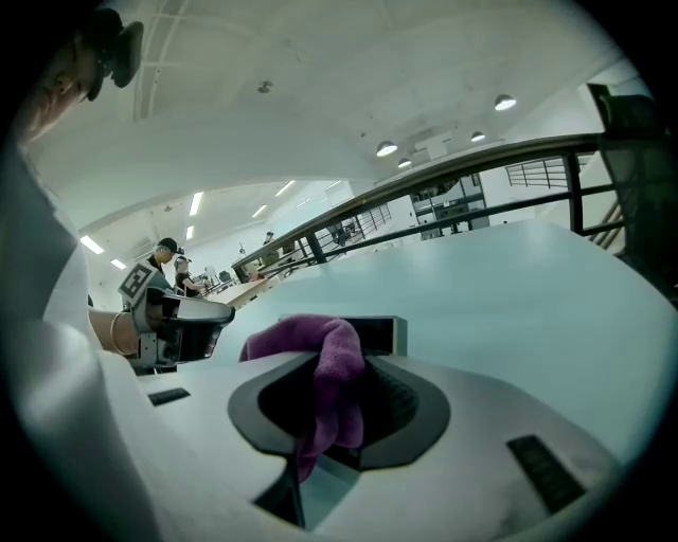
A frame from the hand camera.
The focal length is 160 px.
[request] Can you estimate how far the spot at pixel (470, 198) is from the spot at pixel (487, 249)? Use millimetres. Format: JSON
[reply] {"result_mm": 7460}
[request] Give a pixel on the purple cloth, and its distance along the optical axis in millimetres. Format: JSON
[reply] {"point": [331, 380], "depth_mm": 79}
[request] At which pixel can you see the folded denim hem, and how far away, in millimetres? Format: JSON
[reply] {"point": null, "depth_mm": null}
